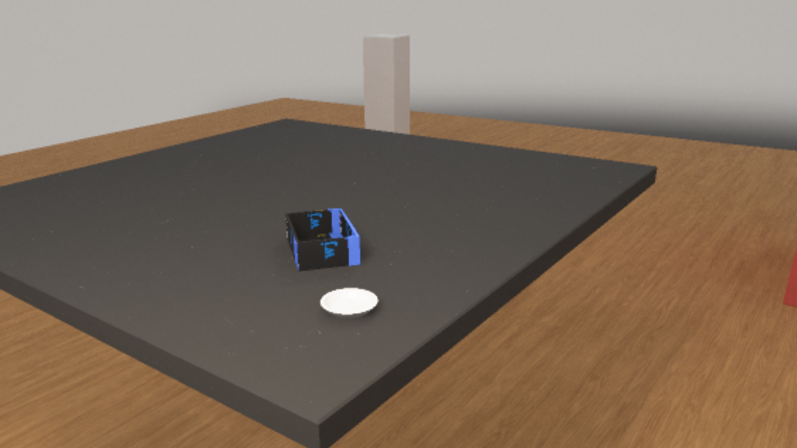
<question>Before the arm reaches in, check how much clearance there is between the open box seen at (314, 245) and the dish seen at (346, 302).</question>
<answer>7.6cm</answer>
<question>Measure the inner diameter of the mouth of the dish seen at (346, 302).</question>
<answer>4.7cm</answer>
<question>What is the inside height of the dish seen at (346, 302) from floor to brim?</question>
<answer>0.7cm</answer>
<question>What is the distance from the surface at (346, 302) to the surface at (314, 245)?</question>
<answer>9.7cm</answer>
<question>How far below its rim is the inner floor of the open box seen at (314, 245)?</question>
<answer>3.0cm</answer>
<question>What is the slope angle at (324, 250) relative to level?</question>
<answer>90°</answer>
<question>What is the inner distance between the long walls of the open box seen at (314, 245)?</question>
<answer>6.2cm</answer>
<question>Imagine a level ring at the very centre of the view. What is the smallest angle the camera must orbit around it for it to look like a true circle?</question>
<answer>70°</answer>
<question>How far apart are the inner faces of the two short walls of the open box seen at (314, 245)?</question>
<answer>9.6cm</answer>
